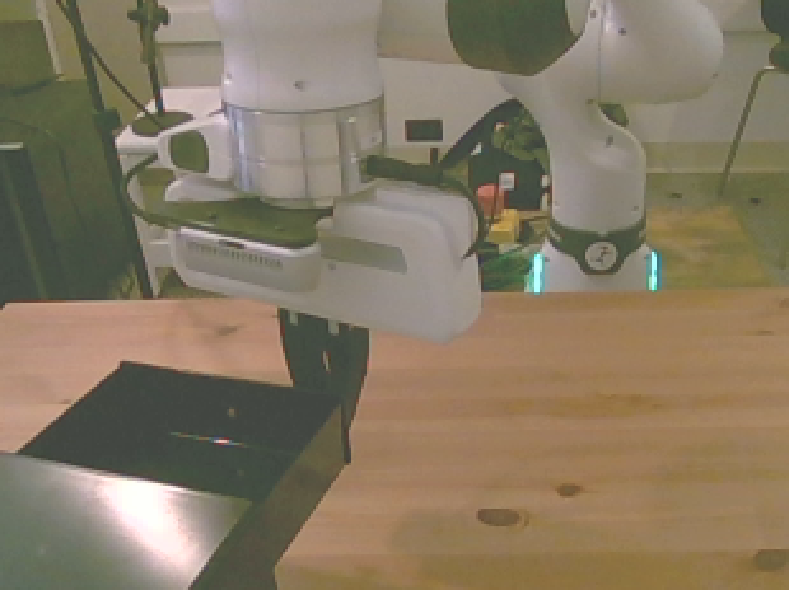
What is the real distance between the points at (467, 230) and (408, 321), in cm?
6.1
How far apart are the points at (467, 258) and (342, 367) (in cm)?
11.1
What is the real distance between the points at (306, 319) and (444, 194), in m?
0.126
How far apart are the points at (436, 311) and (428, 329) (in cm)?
1.2
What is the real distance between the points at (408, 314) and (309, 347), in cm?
8.7
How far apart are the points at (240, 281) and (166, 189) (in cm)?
6.7
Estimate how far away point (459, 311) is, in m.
0.527
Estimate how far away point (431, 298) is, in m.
0.526
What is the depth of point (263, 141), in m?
0.504
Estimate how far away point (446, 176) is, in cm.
50.8
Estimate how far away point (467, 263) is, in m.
0.527
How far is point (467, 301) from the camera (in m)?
0.532
